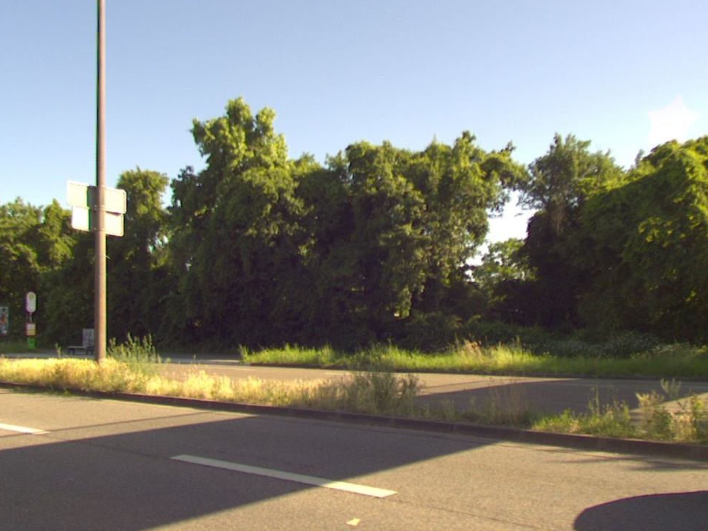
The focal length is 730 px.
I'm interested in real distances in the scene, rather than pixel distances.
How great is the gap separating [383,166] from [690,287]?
13.9 metres

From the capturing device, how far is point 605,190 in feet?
95.3

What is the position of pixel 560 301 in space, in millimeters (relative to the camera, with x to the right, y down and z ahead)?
(9958, 1703, 35745)

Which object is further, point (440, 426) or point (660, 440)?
point (440, 426)

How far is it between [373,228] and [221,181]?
34.4 ft

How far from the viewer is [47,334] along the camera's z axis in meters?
50.2

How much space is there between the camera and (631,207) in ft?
94.5

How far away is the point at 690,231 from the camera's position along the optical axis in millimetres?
26964

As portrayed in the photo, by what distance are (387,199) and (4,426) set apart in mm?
27140

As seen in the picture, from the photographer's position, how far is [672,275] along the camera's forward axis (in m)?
26.7

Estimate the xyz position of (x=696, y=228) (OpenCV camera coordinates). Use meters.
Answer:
(12.24, -1.25, 26.88)

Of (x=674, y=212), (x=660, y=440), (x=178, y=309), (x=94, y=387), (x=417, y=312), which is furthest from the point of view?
(x=178, y=309)

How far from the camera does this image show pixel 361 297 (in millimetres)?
35357

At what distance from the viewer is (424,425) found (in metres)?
9.88

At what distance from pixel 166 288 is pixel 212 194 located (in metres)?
6.80

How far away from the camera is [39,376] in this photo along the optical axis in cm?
1674

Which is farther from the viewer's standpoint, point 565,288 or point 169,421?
point 565,288

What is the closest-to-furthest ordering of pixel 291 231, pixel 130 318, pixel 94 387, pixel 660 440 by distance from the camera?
pixel 660 440, pixel 94 387, pixel 291 231, pixel 130 318

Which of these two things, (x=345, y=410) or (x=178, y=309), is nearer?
(x=345, y=410)

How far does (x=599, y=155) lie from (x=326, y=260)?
13.8 metres

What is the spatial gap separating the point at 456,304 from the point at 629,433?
32.8 meters

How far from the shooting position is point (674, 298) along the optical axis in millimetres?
27318

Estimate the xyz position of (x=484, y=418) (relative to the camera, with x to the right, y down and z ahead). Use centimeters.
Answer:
(173, 197, 964)
